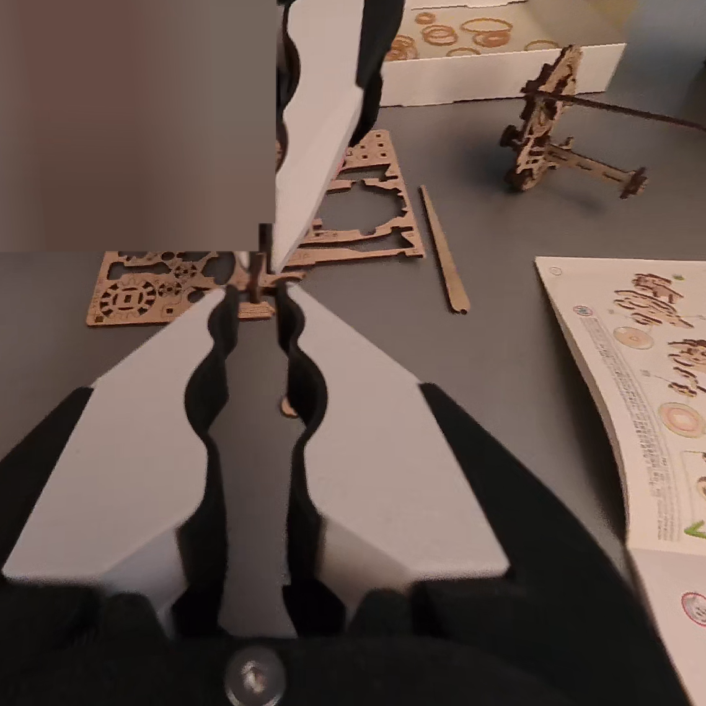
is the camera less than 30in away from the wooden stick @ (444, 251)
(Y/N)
Y.
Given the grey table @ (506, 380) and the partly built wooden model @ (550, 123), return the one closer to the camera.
The grey table.
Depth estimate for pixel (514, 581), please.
2.7in.
